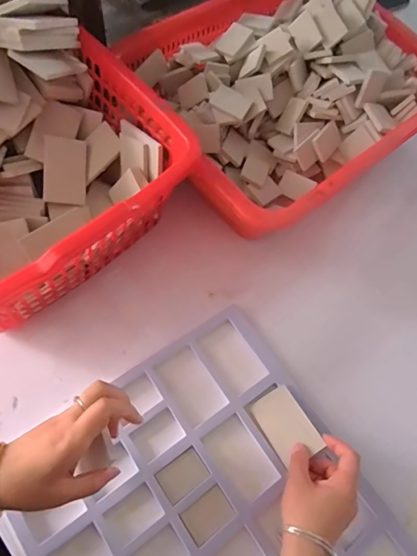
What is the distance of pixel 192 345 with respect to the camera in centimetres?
54.6

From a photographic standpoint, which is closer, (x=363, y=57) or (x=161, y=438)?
(x=161, y=438)

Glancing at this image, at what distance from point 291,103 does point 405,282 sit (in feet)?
1.06

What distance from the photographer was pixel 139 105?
1.743ft

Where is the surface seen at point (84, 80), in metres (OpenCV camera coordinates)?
(-0.168, -0.267, 0.570)

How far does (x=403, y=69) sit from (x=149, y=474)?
0.67m

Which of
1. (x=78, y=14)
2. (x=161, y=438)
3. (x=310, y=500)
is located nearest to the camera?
(x=310, y=500)

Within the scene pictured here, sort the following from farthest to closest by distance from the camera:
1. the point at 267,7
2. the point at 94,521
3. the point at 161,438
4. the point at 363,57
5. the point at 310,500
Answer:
the point at 267,7 → the point at 363,57 → the point at 161,438 → the point at 94,521 → the point at 310,500

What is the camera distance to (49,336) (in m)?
0.55

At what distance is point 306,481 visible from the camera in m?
0.42

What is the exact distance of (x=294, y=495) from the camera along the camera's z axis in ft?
1.37

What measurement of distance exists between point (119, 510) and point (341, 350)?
0.35 m

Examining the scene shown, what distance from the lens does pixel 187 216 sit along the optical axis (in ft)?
2.09

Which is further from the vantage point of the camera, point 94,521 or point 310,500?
point 94,521

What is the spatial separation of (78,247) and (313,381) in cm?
36.4

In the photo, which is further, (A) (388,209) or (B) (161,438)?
(A) (388,209)

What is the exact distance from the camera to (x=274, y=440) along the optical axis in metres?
0.49

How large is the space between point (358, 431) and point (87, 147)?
53.7 cm

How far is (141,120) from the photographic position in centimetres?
53.9

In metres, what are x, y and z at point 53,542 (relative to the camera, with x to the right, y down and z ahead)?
(-0.162, 0.277, 0.438)

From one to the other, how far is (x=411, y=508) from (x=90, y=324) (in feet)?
1.53

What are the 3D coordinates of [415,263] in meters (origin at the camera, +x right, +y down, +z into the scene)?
(0.320, -0.023, 0.641)

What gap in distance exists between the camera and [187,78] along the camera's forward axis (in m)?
0.65
